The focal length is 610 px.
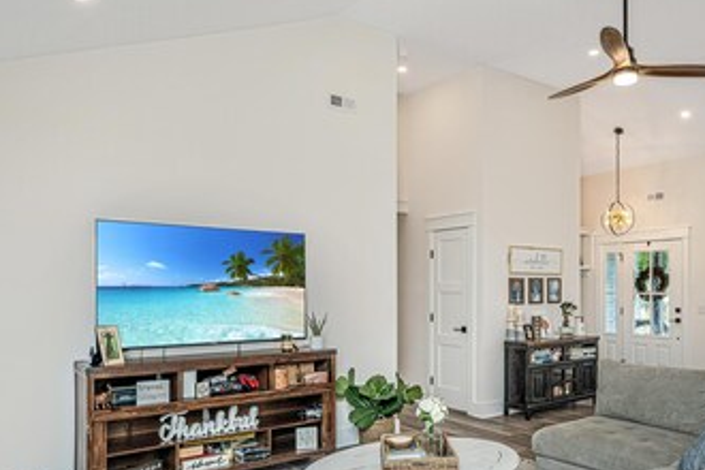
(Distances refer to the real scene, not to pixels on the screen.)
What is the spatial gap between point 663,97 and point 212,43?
4912 mm

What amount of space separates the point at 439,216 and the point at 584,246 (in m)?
3.26

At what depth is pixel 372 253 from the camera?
4.97 meters

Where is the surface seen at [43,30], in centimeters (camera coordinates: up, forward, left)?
(96, 302, 147)

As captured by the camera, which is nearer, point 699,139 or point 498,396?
point 498,396

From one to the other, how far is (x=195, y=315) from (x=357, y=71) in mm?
2427

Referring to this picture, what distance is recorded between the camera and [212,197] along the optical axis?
13.9 ft

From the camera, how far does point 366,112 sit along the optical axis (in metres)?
5.08

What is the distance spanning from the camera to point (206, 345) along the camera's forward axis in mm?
3909

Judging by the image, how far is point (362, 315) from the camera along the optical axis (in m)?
4.87

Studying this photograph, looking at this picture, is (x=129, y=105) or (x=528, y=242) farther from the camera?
(x=528, y=242)

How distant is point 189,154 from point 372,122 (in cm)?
162

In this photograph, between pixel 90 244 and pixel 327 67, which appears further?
pixel 327 67

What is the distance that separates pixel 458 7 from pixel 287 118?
5.59ft

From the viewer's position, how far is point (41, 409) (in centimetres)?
353

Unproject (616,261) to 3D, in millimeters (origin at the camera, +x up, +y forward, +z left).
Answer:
(-399, 8421, -3648)

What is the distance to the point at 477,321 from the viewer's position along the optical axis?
6034mm

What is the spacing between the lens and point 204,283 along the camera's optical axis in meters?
3.91

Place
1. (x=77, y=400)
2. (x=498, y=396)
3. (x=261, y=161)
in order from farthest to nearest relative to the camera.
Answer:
(x=498, y=396) → (x=261, y=161) → (x=77, y=400)

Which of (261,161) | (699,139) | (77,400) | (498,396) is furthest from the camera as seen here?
(699,139)

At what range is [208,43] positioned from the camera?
430 cm

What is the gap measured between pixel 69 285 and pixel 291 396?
1.57m

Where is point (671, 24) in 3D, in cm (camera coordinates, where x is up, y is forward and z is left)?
(175, 531, -269)
